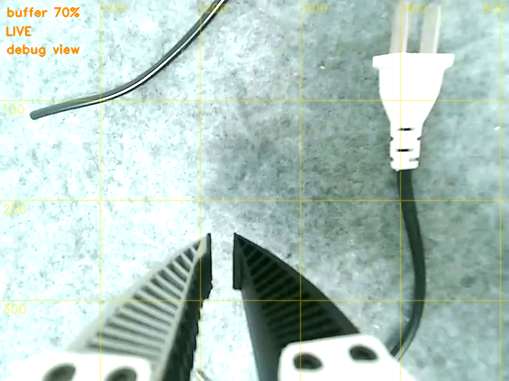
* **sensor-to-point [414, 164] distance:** 12.5 cm
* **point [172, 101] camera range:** 15.6 cm
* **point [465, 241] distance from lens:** 12.6 cm
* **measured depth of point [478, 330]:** 12.6 cm
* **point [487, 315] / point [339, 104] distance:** 9.1 cm
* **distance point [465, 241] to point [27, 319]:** 20.7 cm
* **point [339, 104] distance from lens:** 13.6 cm
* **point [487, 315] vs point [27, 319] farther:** Point [27, 319]
